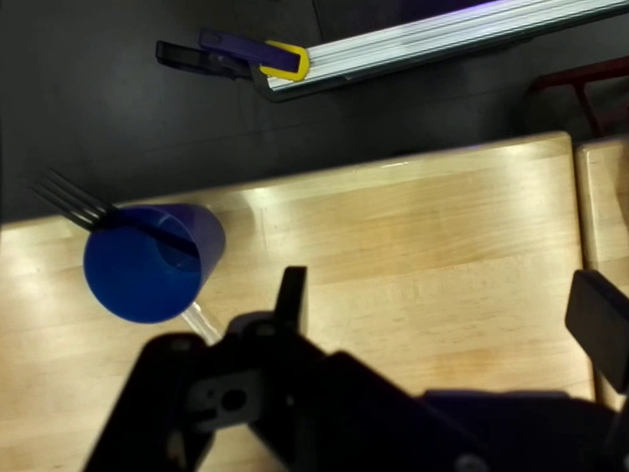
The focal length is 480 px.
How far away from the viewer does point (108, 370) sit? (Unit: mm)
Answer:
approximately 457 millimetres
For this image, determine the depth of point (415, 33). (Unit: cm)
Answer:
approximately 40.4 centimetres
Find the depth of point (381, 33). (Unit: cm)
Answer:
approximately 40.6 centimetres
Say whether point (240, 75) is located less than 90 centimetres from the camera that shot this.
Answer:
yes
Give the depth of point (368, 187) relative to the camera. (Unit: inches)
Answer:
approximately 15.9 inches
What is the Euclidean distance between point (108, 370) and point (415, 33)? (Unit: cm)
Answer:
approximately 40.6 centimetres
